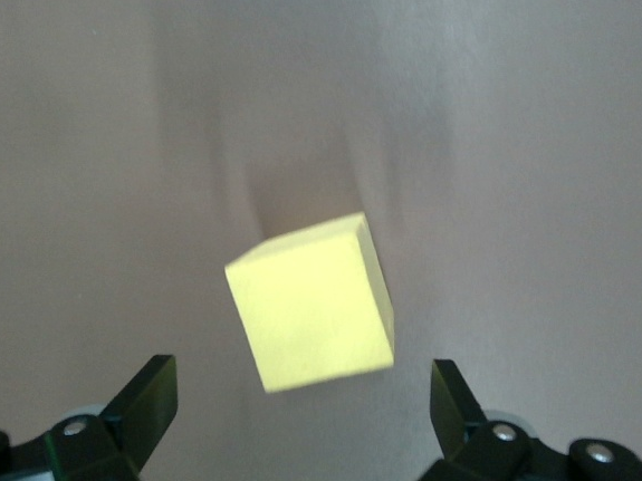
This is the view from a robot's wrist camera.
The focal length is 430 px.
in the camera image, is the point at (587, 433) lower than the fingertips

Yes.

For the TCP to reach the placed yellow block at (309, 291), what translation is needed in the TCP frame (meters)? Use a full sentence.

For the jaws to reach the placed yellow block at (309, 291), they need to travel 0.001m right, 0.029m up and 0.023m forward.

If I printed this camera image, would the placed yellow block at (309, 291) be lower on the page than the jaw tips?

No.

